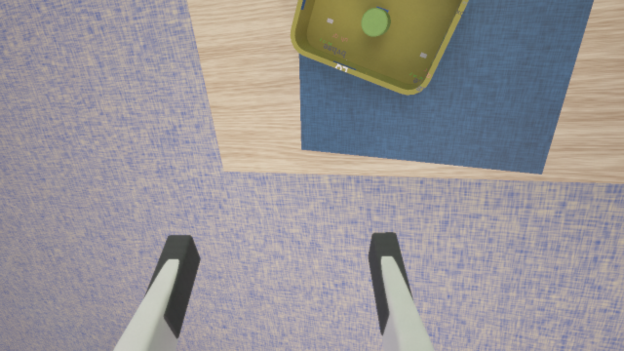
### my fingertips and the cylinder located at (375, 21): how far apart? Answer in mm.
294 millimetres

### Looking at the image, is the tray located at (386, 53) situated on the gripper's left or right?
Right

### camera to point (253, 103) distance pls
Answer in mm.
465 millimetres

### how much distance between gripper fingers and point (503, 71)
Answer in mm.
343 millimetres

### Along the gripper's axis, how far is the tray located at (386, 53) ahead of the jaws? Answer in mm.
300 millimetres

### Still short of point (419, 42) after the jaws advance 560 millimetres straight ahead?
No

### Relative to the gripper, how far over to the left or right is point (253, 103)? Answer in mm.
Left: 66 millimetres

